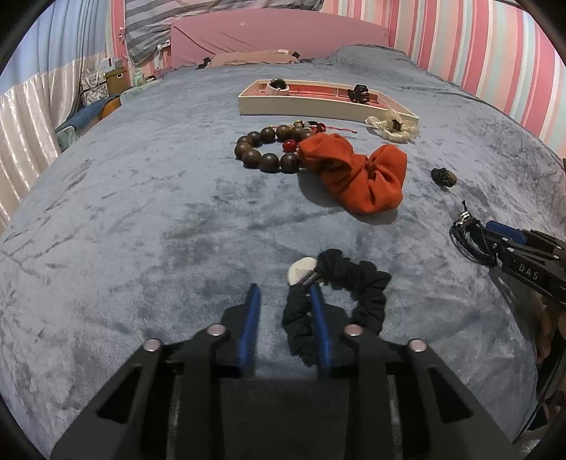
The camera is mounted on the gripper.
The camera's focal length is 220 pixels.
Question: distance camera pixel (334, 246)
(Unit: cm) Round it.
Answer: Somewhere near 15 cm.

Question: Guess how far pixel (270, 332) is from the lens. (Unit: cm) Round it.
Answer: Close to 11 cm.

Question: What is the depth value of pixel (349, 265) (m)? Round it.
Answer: That's 0.12 m.

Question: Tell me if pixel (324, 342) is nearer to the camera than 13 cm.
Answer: Yes.

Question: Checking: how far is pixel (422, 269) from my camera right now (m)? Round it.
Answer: I'd say 0.13 m.

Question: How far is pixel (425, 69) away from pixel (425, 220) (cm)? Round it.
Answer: Roughly 185 cm in a straight line.

